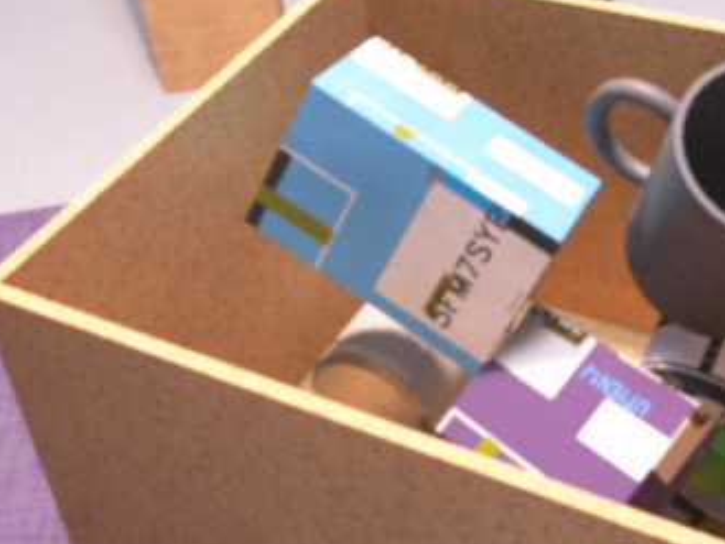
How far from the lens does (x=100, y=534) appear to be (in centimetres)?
67.4

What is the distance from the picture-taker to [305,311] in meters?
0.819

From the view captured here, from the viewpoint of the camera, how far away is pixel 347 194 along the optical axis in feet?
2.077

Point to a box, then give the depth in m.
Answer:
(419, 201), 0.619 m

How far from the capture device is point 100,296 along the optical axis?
655mm

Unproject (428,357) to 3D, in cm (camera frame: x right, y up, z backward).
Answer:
(3.5, -4.5, -74.9)

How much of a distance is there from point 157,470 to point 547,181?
21.0cm

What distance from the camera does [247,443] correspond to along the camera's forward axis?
1.816ft

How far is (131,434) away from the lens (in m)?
0.599

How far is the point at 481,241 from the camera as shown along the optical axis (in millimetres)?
615

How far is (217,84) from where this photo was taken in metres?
0.690

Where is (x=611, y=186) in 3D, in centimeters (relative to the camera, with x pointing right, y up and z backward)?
(13.6, 4.7, -77.2)

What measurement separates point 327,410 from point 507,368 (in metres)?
0.146
